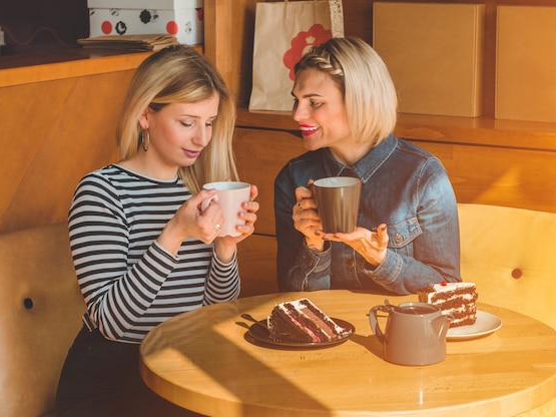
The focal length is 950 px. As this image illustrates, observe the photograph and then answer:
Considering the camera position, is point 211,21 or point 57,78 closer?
point 57,78

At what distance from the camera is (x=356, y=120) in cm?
216

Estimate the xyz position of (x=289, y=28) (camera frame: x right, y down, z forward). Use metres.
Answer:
(0.04, -0.59, 3.13)

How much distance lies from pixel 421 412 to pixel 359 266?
783mm

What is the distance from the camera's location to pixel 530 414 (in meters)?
2.07

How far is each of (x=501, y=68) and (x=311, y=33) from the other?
0.62 m

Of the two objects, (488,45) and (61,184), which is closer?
(61,184)

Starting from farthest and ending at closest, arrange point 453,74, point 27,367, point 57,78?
point 453,74, point 57,78, point 27,367

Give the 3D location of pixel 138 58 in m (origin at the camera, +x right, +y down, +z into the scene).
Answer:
(-0.42, -0.45, 2.86)

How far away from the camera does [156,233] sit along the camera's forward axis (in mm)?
2006

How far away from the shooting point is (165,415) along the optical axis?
2.04 metres

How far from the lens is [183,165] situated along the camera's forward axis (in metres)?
2.10

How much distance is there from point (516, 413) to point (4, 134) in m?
1.42

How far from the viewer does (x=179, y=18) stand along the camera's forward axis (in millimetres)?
3078

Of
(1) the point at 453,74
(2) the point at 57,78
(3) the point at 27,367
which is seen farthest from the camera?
(1) the point at 453,74

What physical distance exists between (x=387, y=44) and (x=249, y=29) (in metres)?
0.52

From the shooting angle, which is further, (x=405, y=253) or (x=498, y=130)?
(x=498, y=130)

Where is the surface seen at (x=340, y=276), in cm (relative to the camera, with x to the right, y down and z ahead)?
(14, 15, 217)

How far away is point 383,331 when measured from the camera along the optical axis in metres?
1.72

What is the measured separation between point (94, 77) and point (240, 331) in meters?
1.19

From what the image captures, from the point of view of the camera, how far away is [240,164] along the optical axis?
3180 mm

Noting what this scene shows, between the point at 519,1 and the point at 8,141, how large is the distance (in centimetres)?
166

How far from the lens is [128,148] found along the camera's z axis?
207 cm
